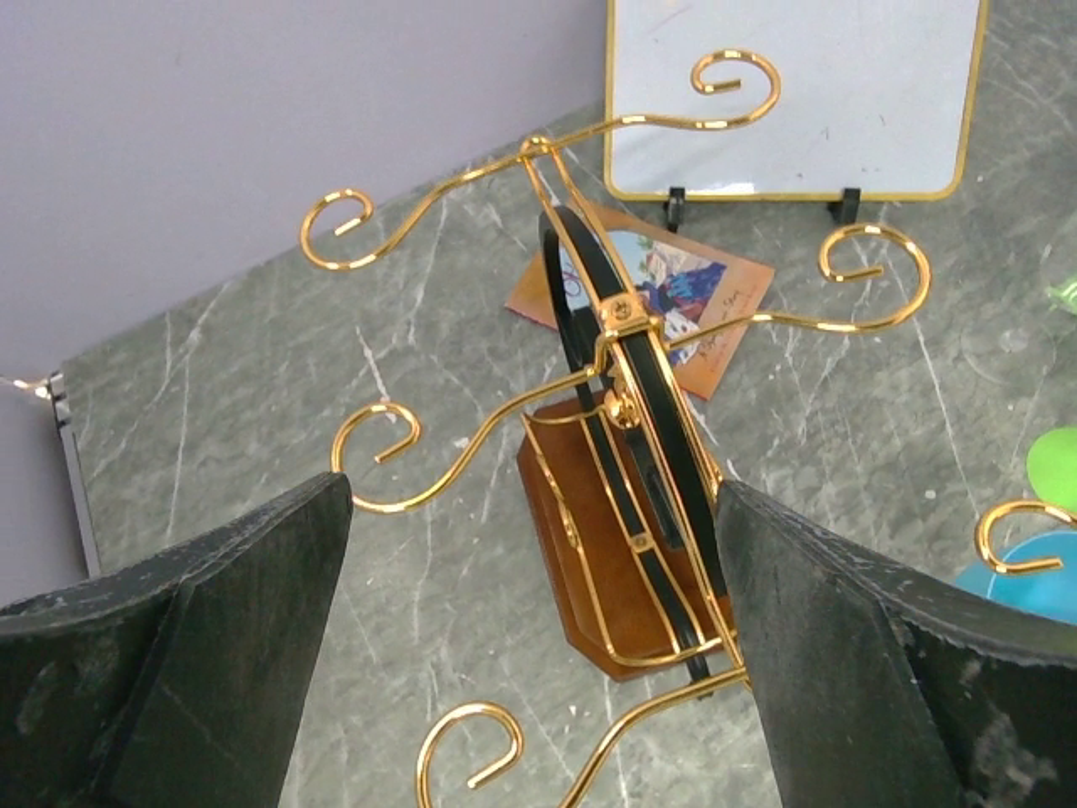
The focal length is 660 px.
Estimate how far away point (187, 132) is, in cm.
50.7
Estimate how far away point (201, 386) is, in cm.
60.5
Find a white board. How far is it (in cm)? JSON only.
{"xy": [872, 113], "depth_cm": 54.5}
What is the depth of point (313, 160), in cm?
58.3
